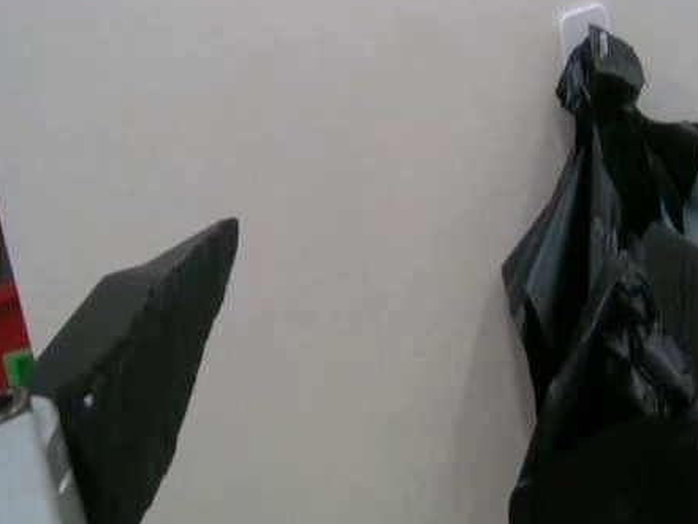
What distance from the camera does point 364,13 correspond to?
517 mm

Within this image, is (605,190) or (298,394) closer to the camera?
(605,190)

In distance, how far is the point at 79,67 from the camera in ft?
1.803

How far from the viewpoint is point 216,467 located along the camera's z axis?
1.901ft

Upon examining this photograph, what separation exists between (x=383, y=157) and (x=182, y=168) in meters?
0.209

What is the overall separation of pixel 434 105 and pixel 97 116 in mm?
350

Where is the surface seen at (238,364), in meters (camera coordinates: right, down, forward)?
(-0.116, 0.082, 0.566)

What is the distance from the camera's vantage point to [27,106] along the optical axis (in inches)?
22.06

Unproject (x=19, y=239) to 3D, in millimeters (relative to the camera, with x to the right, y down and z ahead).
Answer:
(-348, -18, 578)

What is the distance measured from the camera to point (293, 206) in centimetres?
54.4

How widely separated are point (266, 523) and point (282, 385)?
0.119 m

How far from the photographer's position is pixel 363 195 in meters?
0.536

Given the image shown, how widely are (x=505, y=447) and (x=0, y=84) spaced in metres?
0.606

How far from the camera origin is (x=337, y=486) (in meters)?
0.571

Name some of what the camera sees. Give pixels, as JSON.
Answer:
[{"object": "bag", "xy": [638, 331]}]

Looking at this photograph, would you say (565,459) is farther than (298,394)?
No

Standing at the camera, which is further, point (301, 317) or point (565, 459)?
point (301, 317)

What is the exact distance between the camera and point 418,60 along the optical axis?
0.517 meters
